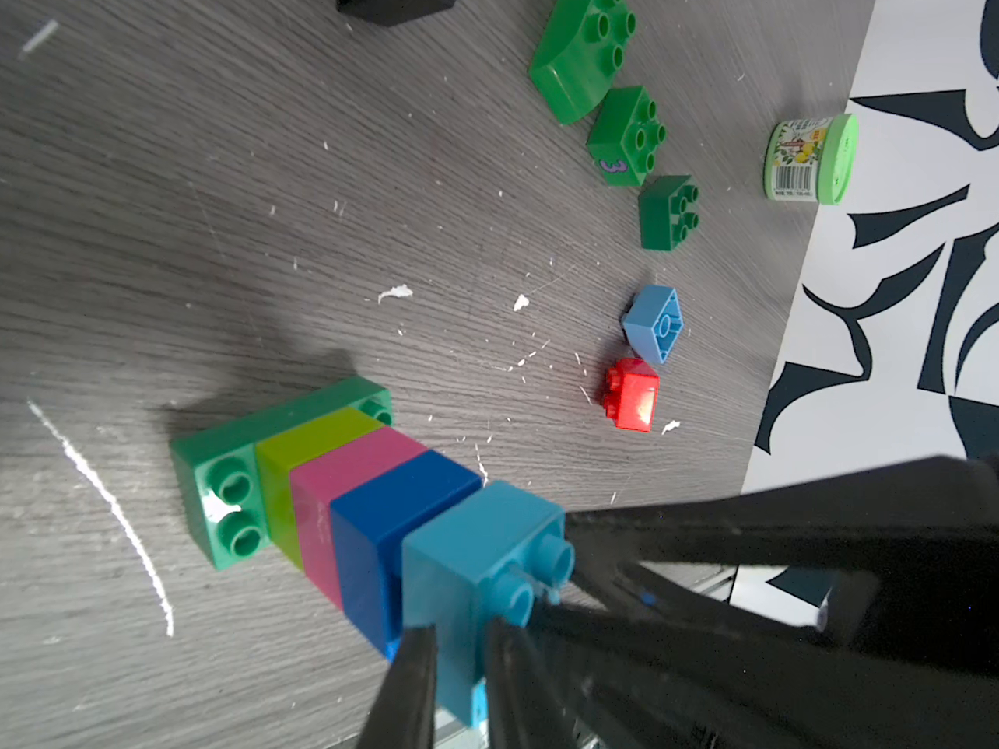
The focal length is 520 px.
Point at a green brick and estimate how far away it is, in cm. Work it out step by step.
Location: (590, 28)
Edge pixels: (546, 27), (622, 58)
Span in the image = √((622 - 546)² + (58 - 27)²) = 82 px
Real span ≈ 3.5 cm
Distance = focal length × real span / span in the image = 520 × 3.5 / 82 = 22.2 cm
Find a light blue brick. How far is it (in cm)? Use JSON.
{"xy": [652, 323], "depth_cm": 30.3}
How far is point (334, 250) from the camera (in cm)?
16.9
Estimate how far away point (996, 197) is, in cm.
57.8
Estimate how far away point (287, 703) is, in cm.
19.6
